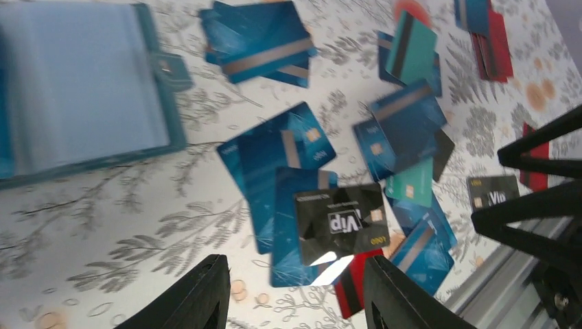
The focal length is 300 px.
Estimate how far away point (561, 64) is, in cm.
44.2
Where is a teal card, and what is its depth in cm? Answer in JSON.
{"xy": [409, 185], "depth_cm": 27.2}
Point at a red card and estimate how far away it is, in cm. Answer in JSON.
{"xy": [528, 181], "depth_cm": 35.2}
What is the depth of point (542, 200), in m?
0.15
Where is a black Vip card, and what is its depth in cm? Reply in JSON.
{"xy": [342, 224], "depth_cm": 23.5}
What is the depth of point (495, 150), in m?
0.34
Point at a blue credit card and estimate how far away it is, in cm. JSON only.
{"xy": [296, 120], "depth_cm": 23.7}
